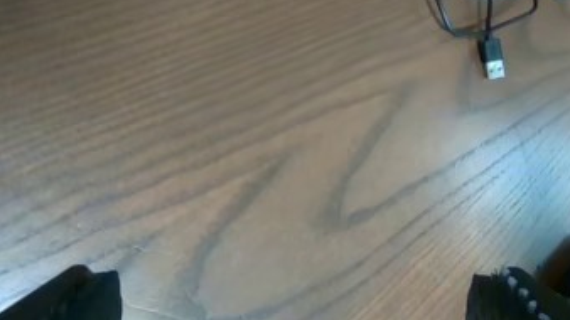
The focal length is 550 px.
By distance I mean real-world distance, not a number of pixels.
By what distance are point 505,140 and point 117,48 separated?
0.986 ft

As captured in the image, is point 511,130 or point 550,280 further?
point 550,280

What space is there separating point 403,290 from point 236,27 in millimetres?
191

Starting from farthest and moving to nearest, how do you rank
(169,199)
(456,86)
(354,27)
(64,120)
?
1. (456,86)
2. (354,27)
3. (169,199)
4. (64,120)

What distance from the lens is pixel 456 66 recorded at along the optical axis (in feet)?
1.248

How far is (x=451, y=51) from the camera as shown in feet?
1.241

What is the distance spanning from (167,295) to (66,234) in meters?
0.054

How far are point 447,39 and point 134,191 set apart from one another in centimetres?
24.3

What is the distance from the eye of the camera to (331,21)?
31.4cm

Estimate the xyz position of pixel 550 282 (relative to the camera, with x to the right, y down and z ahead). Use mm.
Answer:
(214, 98, 447)

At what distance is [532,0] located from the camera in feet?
1.452

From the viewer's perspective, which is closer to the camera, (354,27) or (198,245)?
(198,245)

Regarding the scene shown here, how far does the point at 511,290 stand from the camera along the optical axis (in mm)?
88

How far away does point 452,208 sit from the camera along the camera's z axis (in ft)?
1.235

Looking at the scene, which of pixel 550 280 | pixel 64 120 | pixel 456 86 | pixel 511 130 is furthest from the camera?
pixel 550 280

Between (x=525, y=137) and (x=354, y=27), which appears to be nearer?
(x=354, y=27)

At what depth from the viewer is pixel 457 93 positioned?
381mm

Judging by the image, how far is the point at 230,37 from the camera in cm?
27.4

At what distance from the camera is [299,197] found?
0.300m

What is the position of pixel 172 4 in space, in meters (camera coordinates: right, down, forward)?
(-0.053, -0.074, 0.256)

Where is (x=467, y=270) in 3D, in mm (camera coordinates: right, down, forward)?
(127, 76, 385)

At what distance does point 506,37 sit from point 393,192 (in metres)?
0.175

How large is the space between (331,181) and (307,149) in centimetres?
2.5
